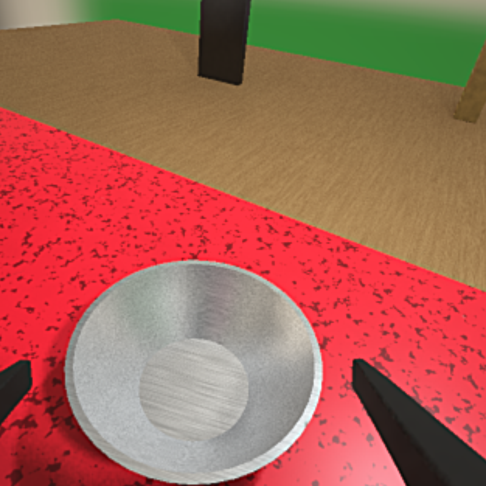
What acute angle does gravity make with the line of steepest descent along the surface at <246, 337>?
40 deg
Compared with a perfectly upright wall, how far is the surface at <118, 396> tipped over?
39 deg
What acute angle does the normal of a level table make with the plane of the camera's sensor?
38 deg
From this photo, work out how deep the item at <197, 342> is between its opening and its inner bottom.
27 millimeters
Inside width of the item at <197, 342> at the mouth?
88 millimeters
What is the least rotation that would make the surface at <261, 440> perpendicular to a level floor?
37 deg
